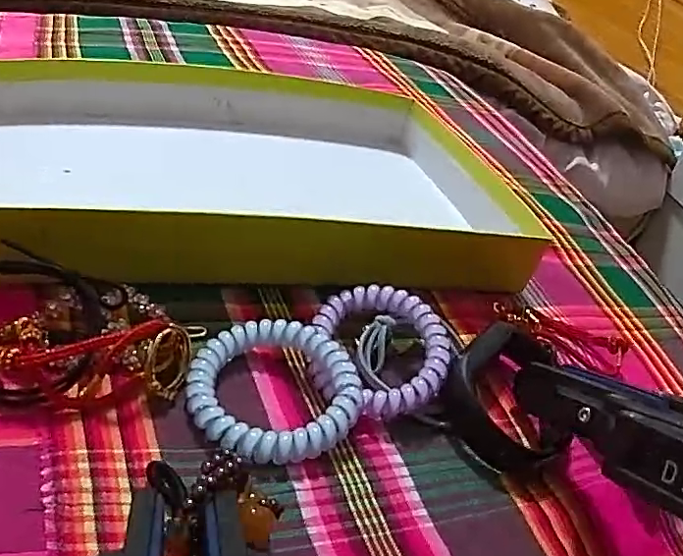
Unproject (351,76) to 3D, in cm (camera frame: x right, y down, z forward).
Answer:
(1.5, -16.9, 49.1)

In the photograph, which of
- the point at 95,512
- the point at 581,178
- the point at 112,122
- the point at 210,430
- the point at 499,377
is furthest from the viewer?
the point at 581,178

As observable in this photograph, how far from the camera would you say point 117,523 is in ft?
0.446

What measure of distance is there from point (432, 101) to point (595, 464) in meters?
0.357

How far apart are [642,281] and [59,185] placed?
357mm

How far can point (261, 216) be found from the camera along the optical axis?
8.09 inches

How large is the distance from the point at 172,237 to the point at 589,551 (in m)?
0.180

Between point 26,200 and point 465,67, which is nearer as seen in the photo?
point 26,200

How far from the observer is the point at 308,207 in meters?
0.286

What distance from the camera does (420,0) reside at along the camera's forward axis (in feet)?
4.787

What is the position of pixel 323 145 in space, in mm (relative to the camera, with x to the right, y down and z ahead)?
(-8, -77, 350)

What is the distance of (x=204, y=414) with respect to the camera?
0.167m

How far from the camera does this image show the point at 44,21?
41.8cm

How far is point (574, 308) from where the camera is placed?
0.309 meters

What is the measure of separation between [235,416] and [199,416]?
0.014 metres

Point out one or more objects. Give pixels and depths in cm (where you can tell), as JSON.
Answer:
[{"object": "beaded amber bracelet", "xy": [254, 511]}, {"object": "light-blue coil tie", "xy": [274, 398]}, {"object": "shallow yellow box", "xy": [220, 255], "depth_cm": 21.2}, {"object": "purple coil tie", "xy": [387, 363]}]

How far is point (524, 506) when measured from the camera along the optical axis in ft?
0.616

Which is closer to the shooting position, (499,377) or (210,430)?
(210,430)
